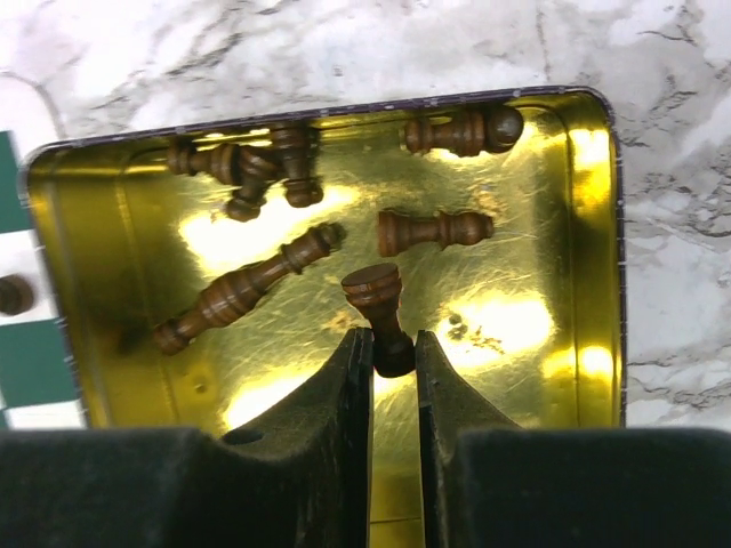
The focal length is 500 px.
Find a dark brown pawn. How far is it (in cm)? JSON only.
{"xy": [372, 284], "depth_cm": 13.7}
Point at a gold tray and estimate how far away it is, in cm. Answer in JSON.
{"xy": [516, 296], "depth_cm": 19.8}
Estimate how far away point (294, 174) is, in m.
0.175
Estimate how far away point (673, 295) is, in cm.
20.2
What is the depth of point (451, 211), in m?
0.191
